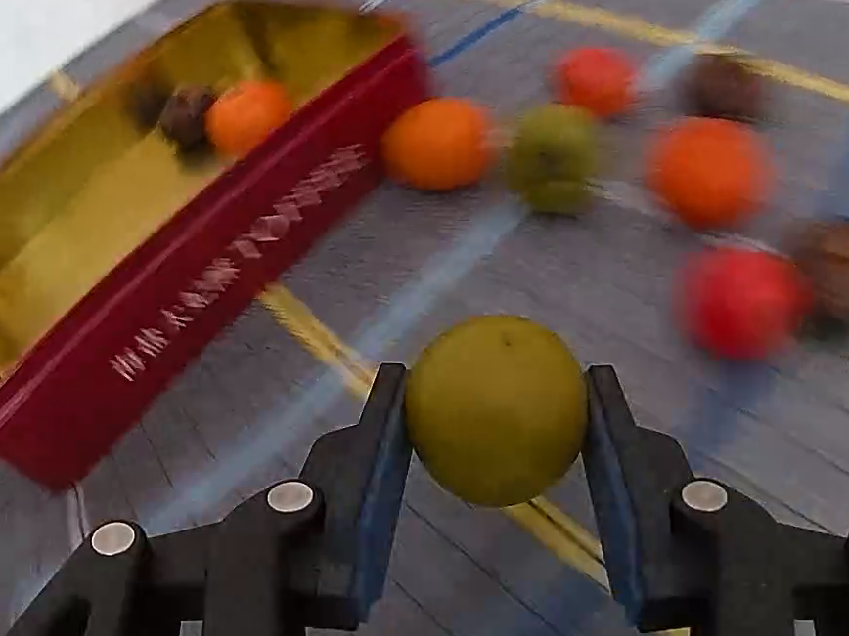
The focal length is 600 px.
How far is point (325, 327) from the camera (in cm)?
19.8
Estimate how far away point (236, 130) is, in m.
0.26
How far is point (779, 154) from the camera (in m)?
0.22
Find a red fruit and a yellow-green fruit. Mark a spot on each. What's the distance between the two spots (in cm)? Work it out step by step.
Red fruit: pixel (741, 294), depth ≈ 14.9 cm
Yellow-green fruit: pixel (497, 391), depth ≈ 9.5 cm
Gap across the image ≈ 6.5 cm
Depth gap = 14.9 - 9.5 = 5.4 cm
Straight-line distance = √(gap across the image² + depth gap²) = √(6.5² + 5.4²) = 8.5 cm
